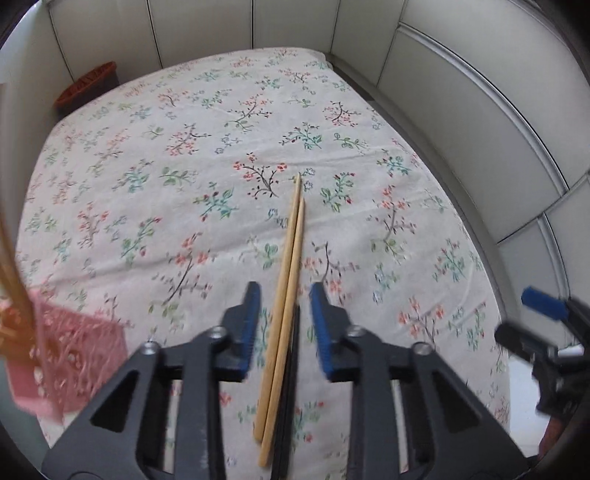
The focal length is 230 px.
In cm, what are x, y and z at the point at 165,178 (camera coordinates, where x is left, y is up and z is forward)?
(12.8, 5.8, 21.2)

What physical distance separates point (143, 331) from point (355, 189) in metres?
0.240

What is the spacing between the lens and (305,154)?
0.235 m

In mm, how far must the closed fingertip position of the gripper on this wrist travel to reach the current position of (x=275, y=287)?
47

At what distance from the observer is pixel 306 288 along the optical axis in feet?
0.581

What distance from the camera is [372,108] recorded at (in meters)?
0.297

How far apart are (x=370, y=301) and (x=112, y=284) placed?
0.770ft

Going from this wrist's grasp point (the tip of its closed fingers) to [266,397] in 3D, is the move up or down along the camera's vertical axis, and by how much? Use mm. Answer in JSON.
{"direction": "down", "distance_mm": 84}

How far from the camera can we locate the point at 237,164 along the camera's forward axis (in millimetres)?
224

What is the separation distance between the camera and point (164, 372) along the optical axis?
6.1 cm

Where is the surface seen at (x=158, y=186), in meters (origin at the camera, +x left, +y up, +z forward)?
(0.133, 0.049, 0.208)

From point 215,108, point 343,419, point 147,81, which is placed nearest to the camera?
point 343,419

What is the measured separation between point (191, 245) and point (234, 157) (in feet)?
0.340

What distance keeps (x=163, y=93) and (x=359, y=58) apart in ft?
2.848

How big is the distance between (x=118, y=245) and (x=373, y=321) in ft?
0.807

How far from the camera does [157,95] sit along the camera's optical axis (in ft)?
0.899

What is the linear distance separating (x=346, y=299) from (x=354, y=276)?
2.1cm

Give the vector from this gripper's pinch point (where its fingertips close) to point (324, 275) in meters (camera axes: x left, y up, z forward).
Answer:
(-0.033, 0.000, 0.052)

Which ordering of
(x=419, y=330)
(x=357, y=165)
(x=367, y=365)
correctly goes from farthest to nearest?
1. (x=357, y=165)
2. (x=419, y=330)
3. (x=367, y=365)

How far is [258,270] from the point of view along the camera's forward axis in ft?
0.597

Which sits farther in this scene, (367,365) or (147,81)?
(147,81)

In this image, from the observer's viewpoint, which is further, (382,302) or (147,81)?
(147,81)

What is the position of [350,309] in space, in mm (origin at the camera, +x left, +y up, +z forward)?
(-53, -62, 171)

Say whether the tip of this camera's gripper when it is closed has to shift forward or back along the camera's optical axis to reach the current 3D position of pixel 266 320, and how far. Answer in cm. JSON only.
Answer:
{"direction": "forward", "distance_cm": 3.5}

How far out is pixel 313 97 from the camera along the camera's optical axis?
0.928ft

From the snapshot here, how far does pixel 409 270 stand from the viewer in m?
0.186

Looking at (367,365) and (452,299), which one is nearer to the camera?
(367,365)
